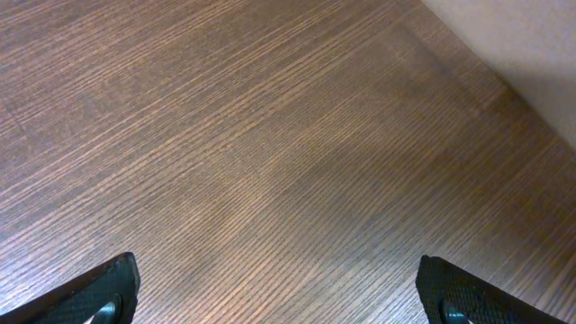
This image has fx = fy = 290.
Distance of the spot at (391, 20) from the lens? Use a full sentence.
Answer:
Measured from the camera, the spot at (391, 20) is 10.1 in away.
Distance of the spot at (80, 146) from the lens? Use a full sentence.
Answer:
Measured from the camera, the spot at (80, 146) is 7.6 in away.
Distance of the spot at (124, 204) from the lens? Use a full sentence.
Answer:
Measured from the camera, the spot at (124, 204) is 7.4 in away.
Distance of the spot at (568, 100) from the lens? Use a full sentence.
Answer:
Measured from the camera, the spot at (568, 100) is 8.9 in away.
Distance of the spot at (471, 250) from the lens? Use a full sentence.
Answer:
Measured from the camera, the spot at (471, 250) is 8.2 in away.
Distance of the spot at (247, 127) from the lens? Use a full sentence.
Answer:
Measured from the camera, the spot at (247, 127) is 8.4 in away.
